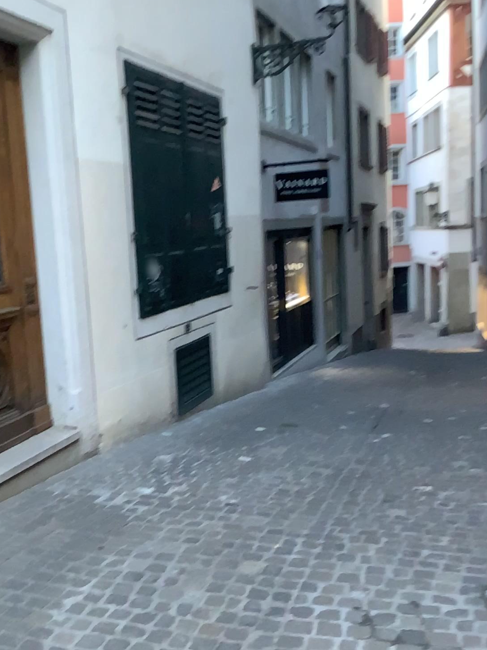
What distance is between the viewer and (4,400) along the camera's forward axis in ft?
14.5

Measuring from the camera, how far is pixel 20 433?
452cm

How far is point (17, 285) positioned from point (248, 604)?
2.66 m

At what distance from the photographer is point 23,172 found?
4605 mm

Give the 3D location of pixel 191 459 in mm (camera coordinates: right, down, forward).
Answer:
(-351, 911, 4816)

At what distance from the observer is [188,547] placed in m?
3.30

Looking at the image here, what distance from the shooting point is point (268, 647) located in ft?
8.11

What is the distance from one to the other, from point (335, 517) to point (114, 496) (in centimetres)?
124

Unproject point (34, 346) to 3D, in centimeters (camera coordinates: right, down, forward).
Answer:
(-139, 14, 469)

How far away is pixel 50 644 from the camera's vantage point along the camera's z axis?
2.49 metres

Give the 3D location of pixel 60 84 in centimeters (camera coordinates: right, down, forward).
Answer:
(-120, -157, 463)

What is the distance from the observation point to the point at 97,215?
4.94 m

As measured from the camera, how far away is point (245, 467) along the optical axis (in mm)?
4667

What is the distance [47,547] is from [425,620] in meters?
1.71

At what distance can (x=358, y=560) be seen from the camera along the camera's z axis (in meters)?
3.13
